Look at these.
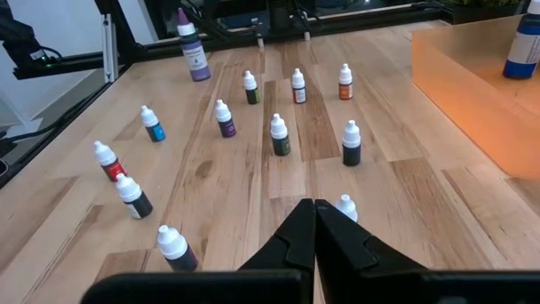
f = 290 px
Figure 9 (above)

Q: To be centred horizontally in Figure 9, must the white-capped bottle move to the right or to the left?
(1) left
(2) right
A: 2
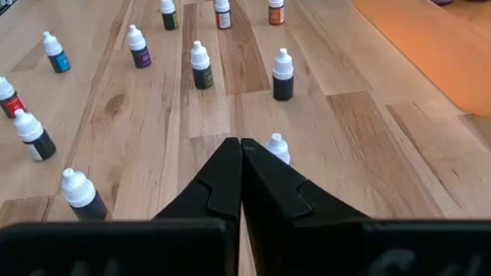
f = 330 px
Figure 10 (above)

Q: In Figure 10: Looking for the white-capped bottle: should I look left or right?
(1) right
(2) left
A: 2
